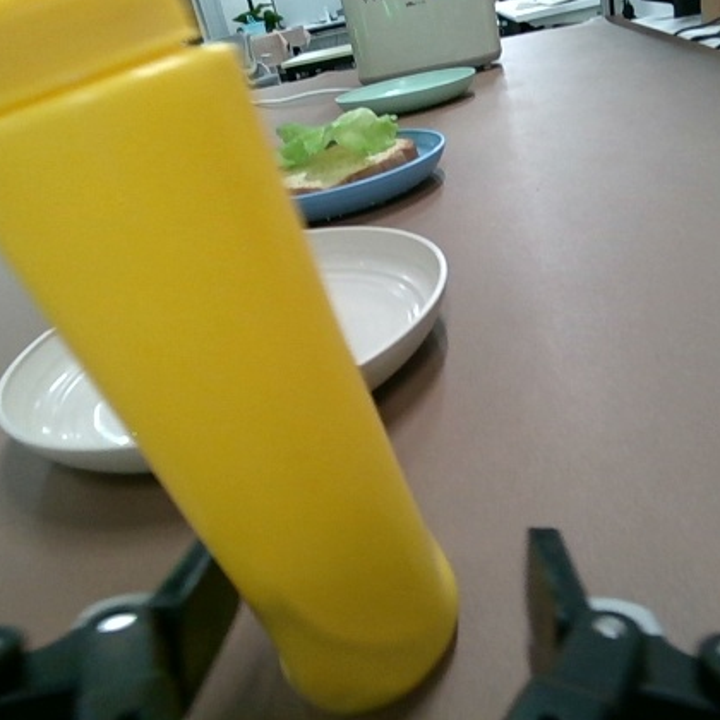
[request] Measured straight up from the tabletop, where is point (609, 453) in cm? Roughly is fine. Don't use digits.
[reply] Zero centimetres.
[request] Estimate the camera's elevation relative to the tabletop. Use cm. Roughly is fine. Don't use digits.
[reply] Thirteen centimetres.
